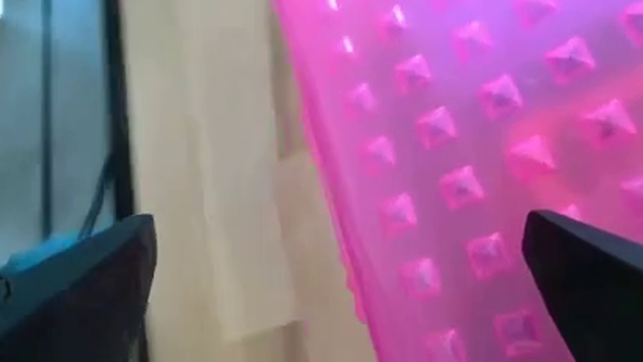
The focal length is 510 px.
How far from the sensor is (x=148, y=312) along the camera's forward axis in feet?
0.726

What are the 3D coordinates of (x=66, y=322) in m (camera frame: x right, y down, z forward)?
(-0.037, 0.020, 0.073)

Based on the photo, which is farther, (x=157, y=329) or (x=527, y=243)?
(x=157, y=329)

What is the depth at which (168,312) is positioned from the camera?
21.5cm

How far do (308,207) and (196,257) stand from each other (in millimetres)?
57

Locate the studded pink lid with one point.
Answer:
(543, 132)

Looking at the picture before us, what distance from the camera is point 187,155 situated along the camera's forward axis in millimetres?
221

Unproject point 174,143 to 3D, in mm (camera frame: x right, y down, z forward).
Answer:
(-66, -17, 226)

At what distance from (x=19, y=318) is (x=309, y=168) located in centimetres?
13.2

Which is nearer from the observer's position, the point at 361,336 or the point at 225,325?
the point at 361,336

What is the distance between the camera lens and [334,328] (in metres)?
0.176

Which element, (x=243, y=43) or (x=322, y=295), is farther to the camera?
(x=243, y=43)

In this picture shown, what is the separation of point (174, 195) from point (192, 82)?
5.1cm

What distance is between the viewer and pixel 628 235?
0.372 feet

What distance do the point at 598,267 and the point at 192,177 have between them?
0.166 m

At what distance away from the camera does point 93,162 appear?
253 mm

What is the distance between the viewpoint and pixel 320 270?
0.181 meters

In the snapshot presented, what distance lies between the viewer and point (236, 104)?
0.693ft
